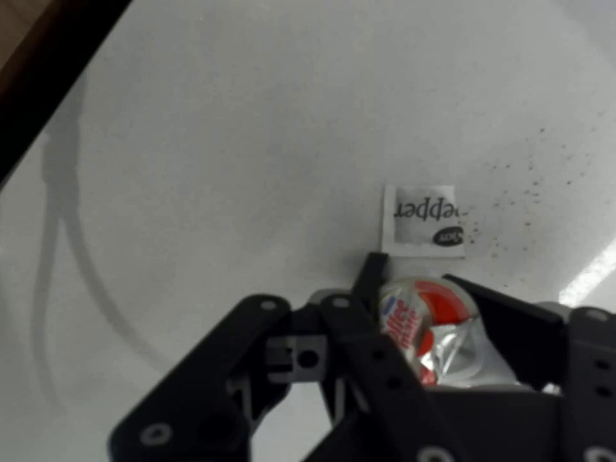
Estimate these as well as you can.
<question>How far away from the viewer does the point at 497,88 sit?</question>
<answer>15.7 cm</answer>
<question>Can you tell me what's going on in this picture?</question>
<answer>A black gripper holds a shiny red and white item over a pale surface, next to a small paper packet and some scattered dark specks.</answer>
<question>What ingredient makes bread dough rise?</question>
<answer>Yeast</answer>
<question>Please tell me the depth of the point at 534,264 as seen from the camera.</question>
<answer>16.5 cm</answer>
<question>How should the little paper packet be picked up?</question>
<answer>Pinch it gently by an edge so it doesn't tear or spill.</answer>
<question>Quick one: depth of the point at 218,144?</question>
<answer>16.8 cm</answer>
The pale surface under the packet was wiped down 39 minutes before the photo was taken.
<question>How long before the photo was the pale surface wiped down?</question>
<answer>39 minutes</answer>
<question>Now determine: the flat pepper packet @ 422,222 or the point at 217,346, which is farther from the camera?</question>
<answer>The flat pepper packet @ 422,222</answer>
